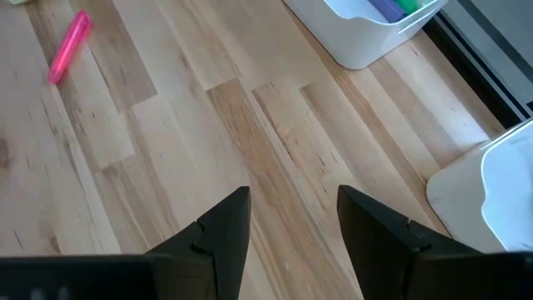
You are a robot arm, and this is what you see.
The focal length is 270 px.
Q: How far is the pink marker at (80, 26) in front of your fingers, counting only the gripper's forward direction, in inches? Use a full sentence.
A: The pink marker at (80, 26) lies ahead of the gripper tips, along the gripper axis, by 8.7 inches.
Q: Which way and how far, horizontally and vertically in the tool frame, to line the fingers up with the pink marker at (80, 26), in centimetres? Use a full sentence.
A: To line the gripper up with the pink marker at (80, 26) in its own frame, it should move 21.8 centimetres to the left and 7.9 centimetres up.
